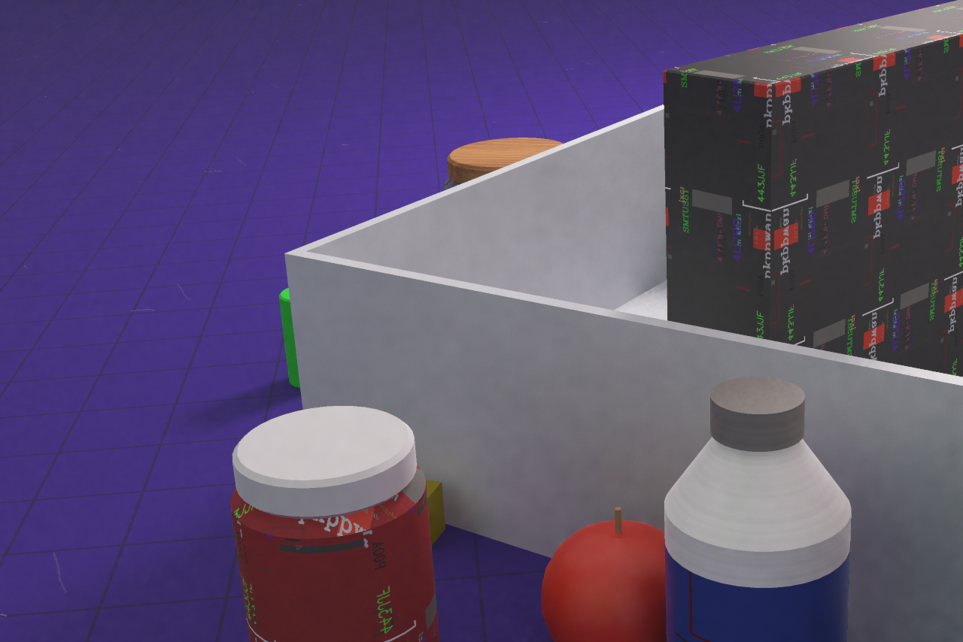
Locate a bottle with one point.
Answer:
[757, 528]

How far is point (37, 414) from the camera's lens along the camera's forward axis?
0.805 meters

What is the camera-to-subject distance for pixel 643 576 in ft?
1.662

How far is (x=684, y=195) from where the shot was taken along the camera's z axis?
58.5 centimetres

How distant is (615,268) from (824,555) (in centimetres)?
46.2

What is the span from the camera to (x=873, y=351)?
62.0cm

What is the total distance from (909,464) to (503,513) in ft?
0.646

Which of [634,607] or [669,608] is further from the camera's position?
[634,607]

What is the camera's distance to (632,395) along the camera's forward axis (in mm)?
561

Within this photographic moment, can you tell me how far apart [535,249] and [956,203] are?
258 mm

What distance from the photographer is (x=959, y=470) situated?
0.484 metres

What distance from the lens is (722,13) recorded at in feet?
6.675

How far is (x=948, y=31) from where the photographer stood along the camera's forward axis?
61.6 cm

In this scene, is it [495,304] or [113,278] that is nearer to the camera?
[495,304]

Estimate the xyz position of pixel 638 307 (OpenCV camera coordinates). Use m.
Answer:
(0.101, -0.008, 0.899)

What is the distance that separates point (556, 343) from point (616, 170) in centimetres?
31.7

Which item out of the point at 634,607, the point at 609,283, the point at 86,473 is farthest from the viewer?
the point at 609,283

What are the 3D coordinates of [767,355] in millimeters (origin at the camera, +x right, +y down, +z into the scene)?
(105, 13, 516)
